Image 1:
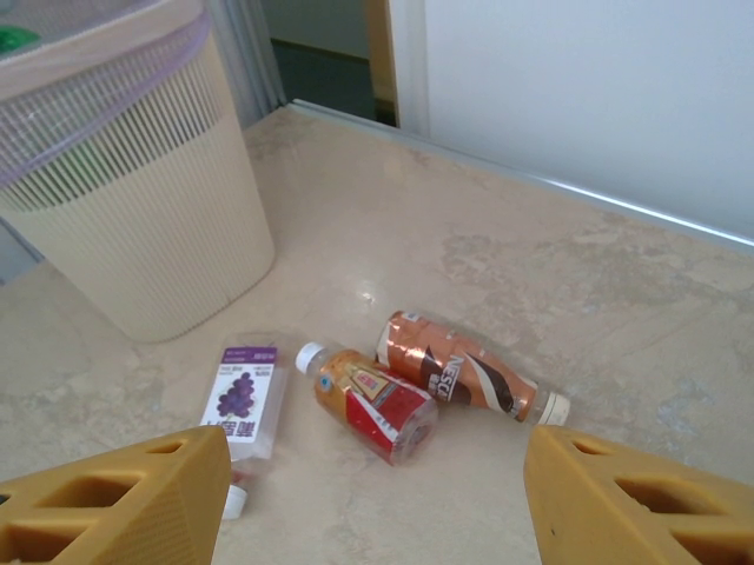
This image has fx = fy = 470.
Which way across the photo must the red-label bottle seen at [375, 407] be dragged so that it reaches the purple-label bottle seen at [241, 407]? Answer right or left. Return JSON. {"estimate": "left"}
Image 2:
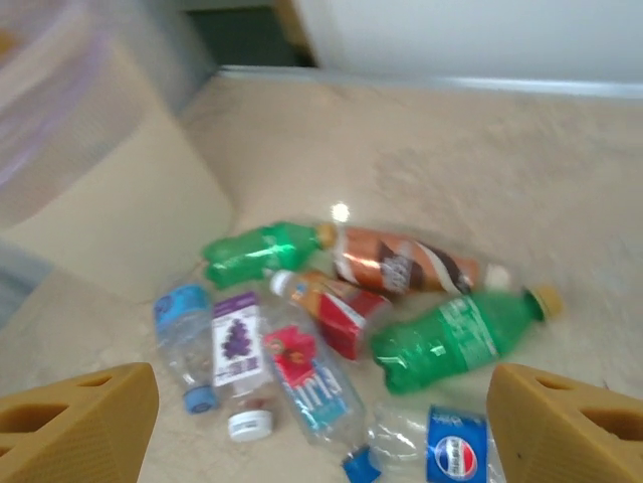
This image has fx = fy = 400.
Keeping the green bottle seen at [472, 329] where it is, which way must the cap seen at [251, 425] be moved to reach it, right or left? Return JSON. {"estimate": "right"}
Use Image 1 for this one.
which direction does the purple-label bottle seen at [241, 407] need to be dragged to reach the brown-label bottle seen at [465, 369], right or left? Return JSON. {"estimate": "right"}
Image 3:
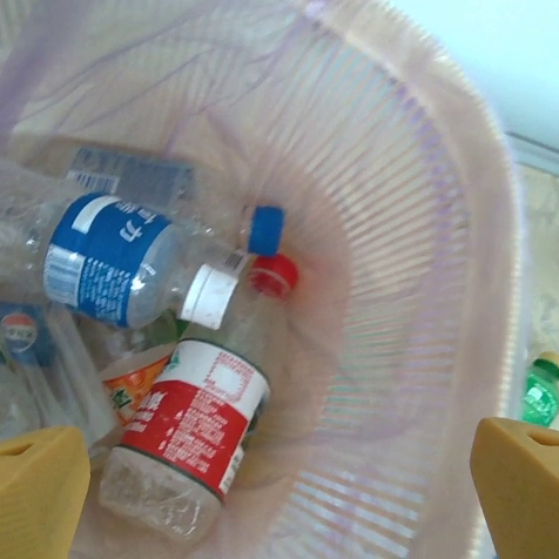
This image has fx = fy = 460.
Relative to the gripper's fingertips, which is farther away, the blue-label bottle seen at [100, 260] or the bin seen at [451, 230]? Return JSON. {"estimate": "blue-label bottle"}
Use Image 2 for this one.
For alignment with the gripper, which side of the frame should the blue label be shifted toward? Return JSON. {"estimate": "left"}
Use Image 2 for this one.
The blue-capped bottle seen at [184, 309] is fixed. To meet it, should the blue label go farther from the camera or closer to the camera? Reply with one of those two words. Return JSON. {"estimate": "farther"}
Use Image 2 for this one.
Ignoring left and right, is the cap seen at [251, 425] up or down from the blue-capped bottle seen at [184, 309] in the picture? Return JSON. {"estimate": "down"}
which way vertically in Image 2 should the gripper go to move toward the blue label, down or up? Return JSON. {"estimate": "down"}
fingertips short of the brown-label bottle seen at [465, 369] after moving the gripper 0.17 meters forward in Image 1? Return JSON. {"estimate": true}
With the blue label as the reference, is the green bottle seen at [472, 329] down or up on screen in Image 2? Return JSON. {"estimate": "up"}
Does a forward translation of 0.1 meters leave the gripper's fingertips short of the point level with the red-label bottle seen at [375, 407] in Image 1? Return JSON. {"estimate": true}
